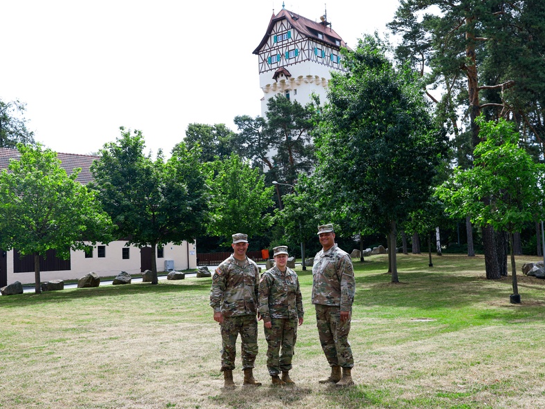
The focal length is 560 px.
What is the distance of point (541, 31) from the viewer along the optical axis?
2086cm

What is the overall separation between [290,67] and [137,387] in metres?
65.4

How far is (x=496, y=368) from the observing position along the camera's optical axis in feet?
26.5

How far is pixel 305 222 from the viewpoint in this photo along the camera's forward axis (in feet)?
127

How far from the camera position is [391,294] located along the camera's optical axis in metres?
20.5

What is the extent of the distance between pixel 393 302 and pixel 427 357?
358 inches

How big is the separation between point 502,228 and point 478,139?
8456 mm

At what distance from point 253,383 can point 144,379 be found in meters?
1.71

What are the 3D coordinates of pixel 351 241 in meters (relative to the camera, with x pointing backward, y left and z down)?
(-58.53, -8.25, 3.87)

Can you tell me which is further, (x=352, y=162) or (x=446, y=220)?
(x=446, y=220)

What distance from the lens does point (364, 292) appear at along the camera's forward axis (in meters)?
21.7

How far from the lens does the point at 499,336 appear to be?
11014 millimetres

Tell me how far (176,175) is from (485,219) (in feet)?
60.1

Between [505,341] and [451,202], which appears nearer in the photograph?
[505,341]

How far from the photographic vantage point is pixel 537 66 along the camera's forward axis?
68.3ft

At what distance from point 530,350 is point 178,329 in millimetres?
7749

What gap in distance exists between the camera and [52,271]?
38086 millimetres

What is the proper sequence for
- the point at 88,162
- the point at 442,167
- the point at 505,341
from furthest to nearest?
the point at 88,162
the point at 442,167
the point at 505,341

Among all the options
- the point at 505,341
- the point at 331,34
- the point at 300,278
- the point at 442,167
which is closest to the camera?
the point at 505,341

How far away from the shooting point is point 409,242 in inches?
2413

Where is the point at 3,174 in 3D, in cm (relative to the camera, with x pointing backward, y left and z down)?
(-2570, 1227, -137)

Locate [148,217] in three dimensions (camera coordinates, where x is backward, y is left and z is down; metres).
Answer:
(-29.50, 6.50, 0.67)

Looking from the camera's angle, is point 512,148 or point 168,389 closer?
point 168,389
